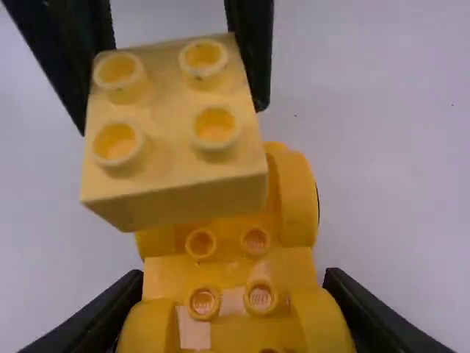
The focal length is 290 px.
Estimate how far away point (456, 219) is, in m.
0.12
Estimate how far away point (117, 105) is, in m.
0.06
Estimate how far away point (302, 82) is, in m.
0.16
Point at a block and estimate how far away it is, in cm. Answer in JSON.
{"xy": [175, 156], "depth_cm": 5.0}
